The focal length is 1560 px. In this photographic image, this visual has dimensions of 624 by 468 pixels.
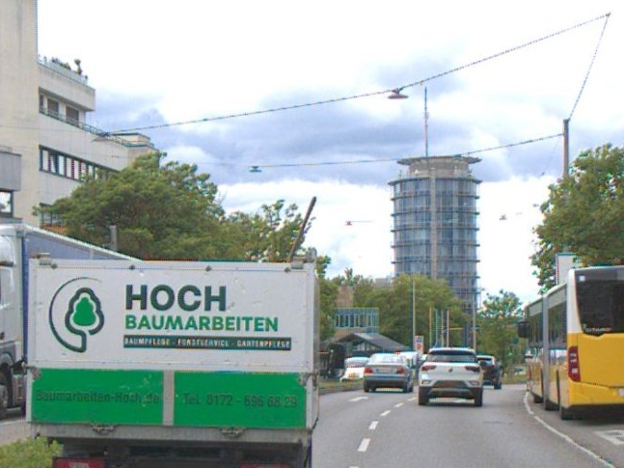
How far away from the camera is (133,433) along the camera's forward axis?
1118 cm

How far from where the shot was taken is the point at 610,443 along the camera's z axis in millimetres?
25220

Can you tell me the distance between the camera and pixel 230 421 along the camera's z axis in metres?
11.2

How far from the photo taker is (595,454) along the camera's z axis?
2301 centimetres

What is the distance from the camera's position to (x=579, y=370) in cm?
3160

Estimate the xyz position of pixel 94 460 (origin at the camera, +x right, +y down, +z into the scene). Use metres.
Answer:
(-1.66, 1.65, 11.79)

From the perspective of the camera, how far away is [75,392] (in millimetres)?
11152

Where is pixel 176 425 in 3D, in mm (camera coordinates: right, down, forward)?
(-973, 1309, 11115)

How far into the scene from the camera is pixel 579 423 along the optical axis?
1241 inches

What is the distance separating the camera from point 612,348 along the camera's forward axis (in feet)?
104

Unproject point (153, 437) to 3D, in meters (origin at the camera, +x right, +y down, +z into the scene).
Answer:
(-1.15, 1.40, 11.15)

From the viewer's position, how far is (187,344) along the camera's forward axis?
11.2 meters

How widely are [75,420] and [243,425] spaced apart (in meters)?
1.22
